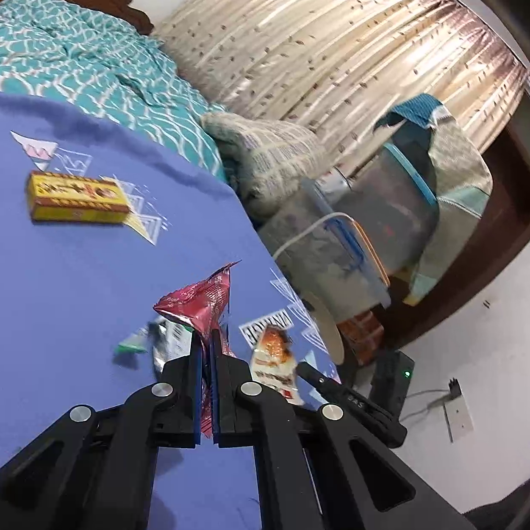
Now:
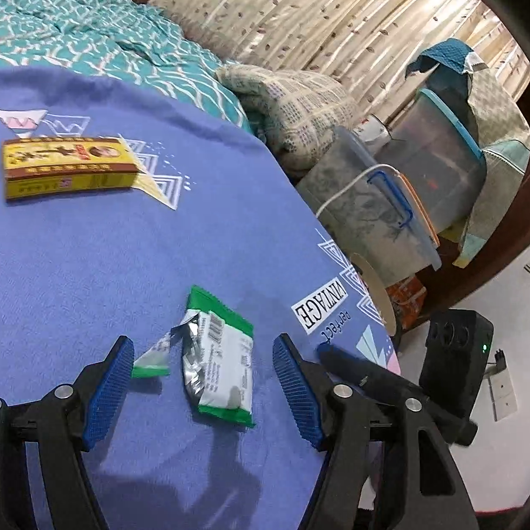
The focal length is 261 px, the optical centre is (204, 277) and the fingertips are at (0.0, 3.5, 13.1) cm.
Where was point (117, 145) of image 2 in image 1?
[116, 188]
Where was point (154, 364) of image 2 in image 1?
[135, 345]
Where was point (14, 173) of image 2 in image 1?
[42, 201]
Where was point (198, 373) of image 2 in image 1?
[164, 360]
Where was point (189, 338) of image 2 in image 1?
[158, 335]
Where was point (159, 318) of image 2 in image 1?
[138, 320]
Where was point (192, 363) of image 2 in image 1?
[160, 352]
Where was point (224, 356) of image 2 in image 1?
[183, 351]
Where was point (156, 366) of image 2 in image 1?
[137, 347]
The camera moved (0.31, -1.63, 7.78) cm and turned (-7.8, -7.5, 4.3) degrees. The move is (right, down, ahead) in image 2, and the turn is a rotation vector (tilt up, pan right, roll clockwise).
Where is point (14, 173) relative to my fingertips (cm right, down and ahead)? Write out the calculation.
In image 1: (42, 201)
Lens distortion: too large to triangulate
Depth ≈ 14.1 cm
Right of the camera ≈ -13.9 cm
Down from the camera ≈ -7.6 cm
Offset = (right, down, depth) - fingertips = (-13.9, -7.6, 14.1) - (0.0, 3.5, 13.1) = (-13.9, -11.1, 1.0) cm
If I closed now, would that point be between the fingertips? no
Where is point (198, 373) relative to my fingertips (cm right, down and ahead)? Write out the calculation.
In image 1: (164, 360)
Lens distortion: small
Without the rotation = (164, 360) rotated by (7.8, 7.5, -4.3) degrees = (204, 323)
Shift in y = 323 - 373 = -50 px
Pixels from centre = 323 - 277 = 46 px
Depth = (focal length * move down - pixels from centre * move ahead) / shift = (261 * (-1.63) - 46 * 7.78) / (-50) = (-425.43 - 357.88) / (-50) = -783.31 / (-50) = 15.7 cm
Right of the camera ≈ -0.4 cm
Down from the camera ≈ 6.1 cm
Offset = (right, down, depth) - fingertips = (-0.4, 6.1, 15.7) - (0.0, 3.5, 13.1) = (-0.4, 2.6, 2.6) cm
If I closed now, would that point be between the fingertips? no
